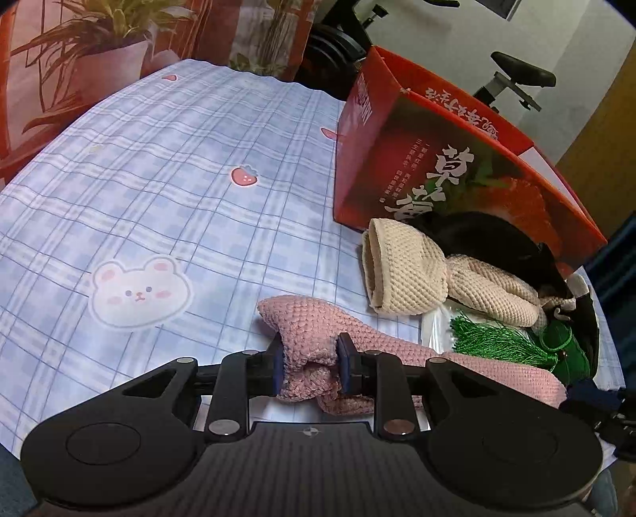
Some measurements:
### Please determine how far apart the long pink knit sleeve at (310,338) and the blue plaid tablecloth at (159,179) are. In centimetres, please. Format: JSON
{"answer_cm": 18.8}

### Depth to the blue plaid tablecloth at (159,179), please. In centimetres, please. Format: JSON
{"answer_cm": 22.1}

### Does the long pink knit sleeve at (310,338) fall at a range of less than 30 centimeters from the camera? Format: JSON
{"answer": true}

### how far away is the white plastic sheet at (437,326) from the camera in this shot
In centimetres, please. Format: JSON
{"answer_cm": 21.1}

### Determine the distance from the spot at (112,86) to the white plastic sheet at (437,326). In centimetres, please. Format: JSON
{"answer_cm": 53.6}

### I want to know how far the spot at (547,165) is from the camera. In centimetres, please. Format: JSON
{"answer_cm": 32.1}

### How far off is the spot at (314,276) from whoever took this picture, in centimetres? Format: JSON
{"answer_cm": 21.2}

